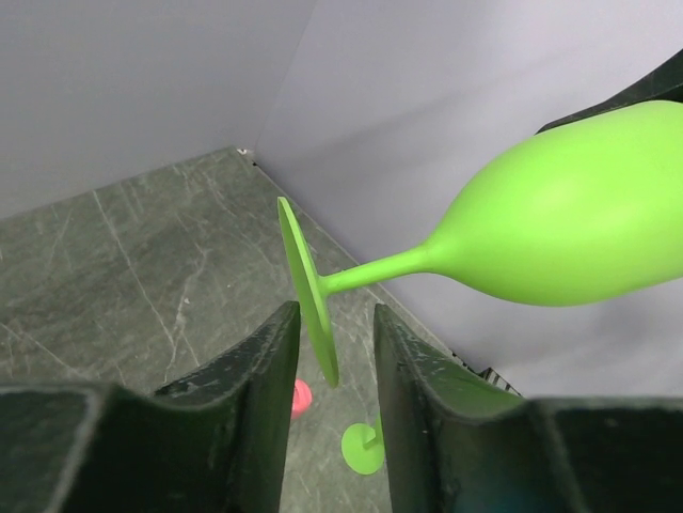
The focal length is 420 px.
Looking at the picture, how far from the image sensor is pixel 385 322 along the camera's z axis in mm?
122

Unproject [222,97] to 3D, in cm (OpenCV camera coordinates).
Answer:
(-21.6, -29.5, 76.2)

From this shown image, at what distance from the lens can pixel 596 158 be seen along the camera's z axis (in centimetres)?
15.0

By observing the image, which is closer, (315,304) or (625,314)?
(315,304)

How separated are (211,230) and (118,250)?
16.2 cm

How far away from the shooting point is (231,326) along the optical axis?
2.165 feet

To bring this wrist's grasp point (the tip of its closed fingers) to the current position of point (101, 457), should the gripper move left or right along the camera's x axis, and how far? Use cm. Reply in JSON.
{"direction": "left", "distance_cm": 2.0}

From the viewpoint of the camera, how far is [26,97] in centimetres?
49.2

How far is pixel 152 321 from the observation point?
23.87 inches

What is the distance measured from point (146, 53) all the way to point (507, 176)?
1.902 feet

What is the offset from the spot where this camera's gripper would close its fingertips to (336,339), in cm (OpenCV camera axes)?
(-0.8, 12.2, 59.1)

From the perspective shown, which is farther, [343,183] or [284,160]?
[284,160]

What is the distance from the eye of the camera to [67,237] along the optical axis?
62.2cm

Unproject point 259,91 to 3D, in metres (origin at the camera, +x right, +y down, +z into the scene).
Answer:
(-0.159, -0.331, 0.822)

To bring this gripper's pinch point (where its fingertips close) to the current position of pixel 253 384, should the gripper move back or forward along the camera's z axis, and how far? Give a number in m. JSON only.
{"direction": "back", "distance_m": 0.069}

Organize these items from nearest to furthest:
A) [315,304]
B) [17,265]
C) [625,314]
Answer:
[315,304] < [17,265] < [625,314]

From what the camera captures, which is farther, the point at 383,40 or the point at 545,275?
the point at 383,40

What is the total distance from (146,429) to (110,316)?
62.7 centimetres

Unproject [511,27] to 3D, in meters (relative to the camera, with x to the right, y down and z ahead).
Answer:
(0.246, -0.333, 0.595)

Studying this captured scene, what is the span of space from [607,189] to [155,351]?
58.3 centimetres

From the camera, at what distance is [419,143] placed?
0.744 metres

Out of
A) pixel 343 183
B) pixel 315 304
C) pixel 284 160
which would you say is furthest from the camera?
pixel 284 160

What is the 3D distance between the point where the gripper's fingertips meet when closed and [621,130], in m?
0.125

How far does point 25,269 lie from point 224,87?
42.9 centimetres

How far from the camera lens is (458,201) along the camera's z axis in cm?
17.4

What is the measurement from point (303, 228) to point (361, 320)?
22.9 cm

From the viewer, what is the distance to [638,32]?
1.721 ft
